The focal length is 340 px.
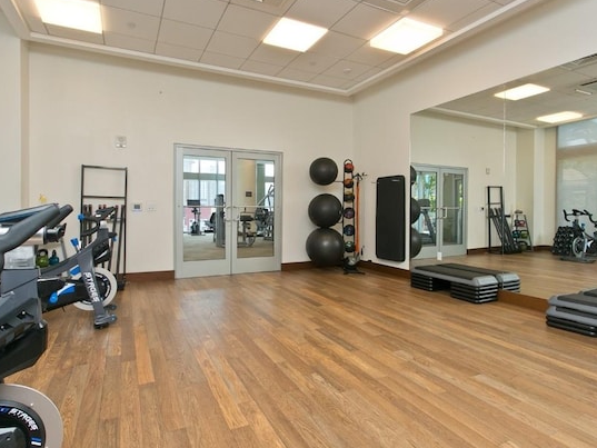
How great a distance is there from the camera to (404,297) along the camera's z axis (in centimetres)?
472

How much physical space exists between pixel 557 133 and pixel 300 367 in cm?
492

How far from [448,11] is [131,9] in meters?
3.73

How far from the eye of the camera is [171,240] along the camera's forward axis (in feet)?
19.1

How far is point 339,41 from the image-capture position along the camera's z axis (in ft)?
15.9

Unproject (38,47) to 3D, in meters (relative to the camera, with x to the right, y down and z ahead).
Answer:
(-3.82, -2.59, 4.94)

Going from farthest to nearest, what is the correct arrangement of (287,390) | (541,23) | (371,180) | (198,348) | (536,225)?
(371,180) → (536,225) → (541,23) → (198,348) → (287,390)

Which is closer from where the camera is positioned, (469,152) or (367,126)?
(469,152)

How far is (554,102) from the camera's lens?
4.55 metres

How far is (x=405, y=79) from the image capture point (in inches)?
235

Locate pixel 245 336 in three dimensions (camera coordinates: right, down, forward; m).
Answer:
(-0.50, 1.05, 3.20)

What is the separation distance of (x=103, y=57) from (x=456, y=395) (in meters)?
6.34

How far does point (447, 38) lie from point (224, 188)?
4152 mm

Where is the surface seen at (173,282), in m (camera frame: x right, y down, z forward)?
(-2.04, 0.96, 5.57)

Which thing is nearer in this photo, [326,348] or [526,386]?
[526,386]

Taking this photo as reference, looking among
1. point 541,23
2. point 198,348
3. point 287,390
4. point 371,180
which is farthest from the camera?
point 371,180

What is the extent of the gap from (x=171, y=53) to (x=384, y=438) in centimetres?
548

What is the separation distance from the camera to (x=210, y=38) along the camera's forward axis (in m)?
4.68

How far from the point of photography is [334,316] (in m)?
3.84

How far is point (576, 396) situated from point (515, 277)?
8.63ft

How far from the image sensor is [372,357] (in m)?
2.76

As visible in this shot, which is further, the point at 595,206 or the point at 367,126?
the point at 367,126

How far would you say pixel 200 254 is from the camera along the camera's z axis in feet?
20.0
